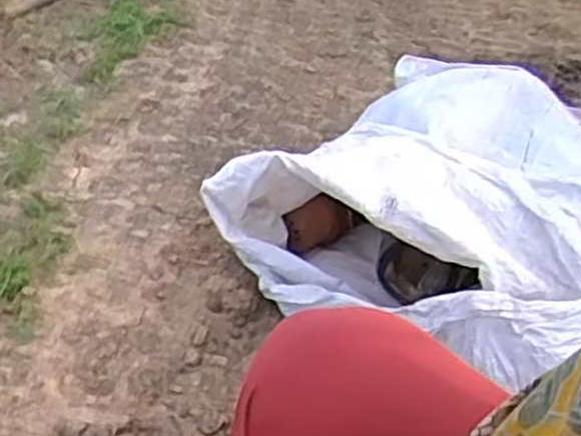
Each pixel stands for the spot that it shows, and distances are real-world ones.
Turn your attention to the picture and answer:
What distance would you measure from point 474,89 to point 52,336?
0.705 metres

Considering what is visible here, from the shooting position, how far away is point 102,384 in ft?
3.380

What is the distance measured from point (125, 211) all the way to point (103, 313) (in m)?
0.284

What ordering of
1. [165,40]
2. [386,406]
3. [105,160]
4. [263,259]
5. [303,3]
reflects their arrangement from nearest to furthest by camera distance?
[386,406], [263,259], [105,160], [165,40], [303,3]

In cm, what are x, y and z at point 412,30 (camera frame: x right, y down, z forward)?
(37.3, -57.5, 242.8)

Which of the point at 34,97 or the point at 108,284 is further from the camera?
the point at 34,97

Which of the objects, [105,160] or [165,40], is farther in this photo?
[165,40]

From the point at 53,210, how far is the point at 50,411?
0.456m

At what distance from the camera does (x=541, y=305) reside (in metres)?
0.884

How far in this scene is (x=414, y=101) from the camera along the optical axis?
3.894 ft

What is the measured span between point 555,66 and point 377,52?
0.512 metres

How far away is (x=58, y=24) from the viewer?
6.734 feet

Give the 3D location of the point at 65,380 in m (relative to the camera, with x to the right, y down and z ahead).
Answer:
(-0.284, 0.204, 1.030)

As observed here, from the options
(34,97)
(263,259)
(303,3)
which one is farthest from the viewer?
(303,3)

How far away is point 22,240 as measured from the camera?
1.251 m

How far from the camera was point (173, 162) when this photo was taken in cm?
154.3

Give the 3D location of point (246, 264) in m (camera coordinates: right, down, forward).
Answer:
(-0.065, 0.069, 1.211)

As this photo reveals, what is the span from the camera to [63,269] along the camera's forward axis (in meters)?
1.213

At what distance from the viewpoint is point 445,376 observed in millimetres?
435

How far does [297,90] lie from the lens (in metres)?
1.893

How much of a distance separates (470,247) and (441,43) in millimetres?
1561

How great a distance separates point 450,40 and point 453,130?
4.563 ft

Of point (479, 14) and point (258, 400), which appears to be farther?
point (479, 14)
